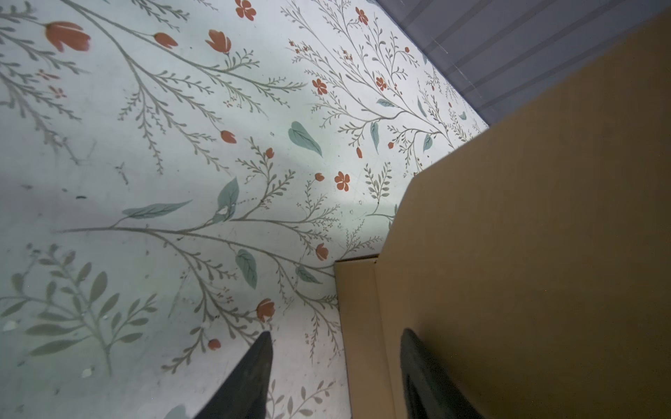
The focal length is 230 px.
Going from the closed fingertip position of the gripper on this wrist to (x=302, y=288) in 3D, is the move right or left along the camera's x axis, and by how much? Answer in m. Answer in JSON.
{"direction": "left", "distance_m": 0.022}

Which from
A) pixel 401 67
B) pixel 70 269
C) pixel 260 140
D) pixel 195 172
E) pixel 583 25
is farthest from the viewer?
pixel 583 25

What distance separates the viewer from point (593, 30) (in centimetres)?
32.0

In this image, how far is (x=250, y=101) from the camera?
0.166m

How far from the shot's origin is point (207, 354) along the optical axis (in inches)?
4.86

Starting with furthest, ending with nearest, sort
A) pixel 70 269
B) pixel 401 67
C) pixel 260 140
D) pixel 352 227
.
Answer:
pixel 401 67 > pixel 352 227 > pixel 260 140 > pixel 70 269

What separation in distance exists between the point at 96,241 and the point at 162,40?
11.3cm

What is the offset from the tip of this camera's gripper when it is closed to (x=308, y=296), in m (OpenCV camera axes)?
(-0.018, 0.006, 0.069)

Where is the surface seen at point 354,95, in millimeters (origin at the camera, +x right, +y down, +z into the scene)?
(19, -106, 233)

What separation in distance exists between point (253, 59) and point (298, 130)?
0.057 meters

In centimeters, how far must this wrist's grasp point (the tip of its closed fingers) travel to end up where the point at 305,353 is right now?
7.4

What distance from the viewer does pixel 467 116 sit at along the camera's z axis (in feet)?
1.274

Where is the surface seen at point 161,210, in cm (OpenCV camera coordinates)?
(-9.2, 0.0, 12.4)

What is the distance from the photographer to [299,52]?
202mm

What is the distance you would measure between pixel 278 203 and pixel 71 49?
0.405ft

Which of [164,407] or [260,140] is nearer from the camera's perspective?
[164,407]

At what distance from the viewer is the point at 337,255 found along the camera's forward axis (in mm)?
184

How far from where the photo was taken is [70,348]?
3.82 inches

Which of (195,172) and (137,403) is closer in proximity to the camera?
(137,403)

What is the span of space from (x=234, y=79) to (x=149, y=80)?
1.91 inches

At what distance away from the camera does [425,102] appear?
1.031ft

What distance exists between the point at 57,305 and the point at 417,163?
288 millimetres

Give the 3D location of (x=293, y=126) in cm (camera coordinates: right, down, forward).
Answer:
(-3.3, -6.0, 18.3)

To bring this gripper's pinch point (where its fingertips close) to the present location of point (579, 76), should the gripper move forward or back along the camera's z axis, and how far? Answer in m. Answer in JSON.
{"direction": "back", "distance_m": 0.040}

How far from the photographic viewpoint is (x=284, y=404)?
0.462ft

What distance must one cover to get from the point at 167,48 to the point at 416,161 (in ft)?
0.782

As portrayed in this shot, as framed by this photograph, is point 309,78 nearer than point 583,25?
Yes
